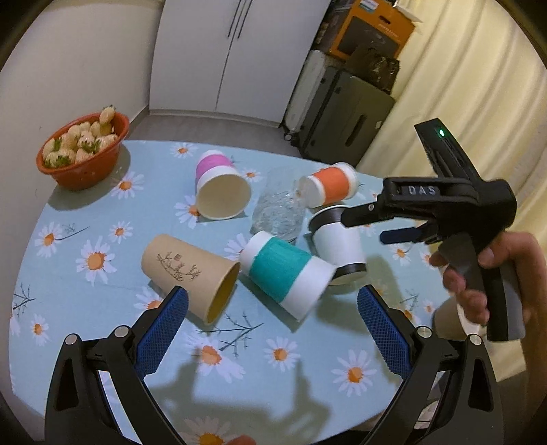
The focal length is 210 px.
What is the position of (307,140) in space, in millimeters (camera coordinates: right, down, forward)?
(202, -541, 1205)

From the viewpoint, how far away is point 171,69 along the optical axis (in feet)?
3.139

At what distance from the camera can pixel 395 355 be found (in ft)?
0.211

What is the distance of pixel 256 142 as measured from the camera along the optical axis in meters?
1.279

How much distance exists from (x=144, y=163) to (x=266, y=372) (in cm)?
36.7

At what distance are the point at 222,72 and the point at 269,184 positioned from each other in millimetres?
1289

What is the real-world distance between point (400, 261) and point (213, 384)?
371 millimetres

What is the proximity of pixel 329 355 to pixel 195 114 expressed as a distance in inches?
62.19

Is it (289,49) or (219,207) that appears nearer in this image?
(219,207)

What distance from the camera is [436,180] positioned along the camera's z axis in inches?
4.78

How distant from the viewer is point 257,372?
0.596 feet

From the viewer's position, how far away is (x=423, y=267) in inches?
14.53

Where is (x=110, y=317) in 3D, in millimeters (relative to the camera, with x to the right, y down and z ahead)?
(-176, 95, 161)

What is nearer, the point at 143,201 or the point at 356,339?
the point at 356,339

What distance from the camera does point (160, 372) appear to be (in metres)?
0.150

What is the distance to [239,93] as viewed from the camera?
4.014 ft

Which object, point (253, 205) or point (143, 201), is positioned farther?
point (253, 205)
